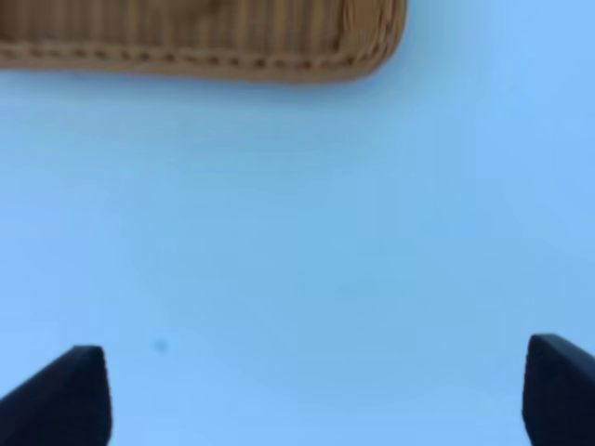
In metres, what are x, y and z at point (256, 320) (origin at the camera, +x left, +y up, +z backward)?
(0.026, -0.061, -0.367)

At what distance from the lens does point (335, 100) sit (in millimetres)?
393

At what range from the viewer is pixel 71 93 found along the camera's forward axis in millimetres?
401

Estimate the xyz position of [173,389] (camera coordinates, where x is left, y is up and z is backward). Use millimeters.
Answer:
(79, -104, -361)

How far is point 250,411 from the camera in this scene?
1.168 ft

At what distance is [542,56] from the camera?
1.285 feet

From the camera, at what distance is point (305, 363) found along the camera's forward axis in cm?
36.0

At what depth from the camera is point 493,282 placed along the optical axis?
365mm

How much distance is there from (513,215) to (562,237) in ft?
0.111

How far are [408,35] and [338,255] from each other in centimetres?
16.4

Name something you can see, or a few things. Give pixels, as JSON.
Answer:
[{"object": "light basket", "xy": [205, 46]}]

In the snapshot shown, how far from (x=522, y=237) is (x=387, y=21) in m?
0.163

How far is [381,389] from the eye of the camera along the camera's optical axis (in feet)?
1.164

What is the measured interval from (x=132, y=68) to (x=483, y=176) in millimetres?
235

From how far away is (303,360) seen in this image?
36.1cm
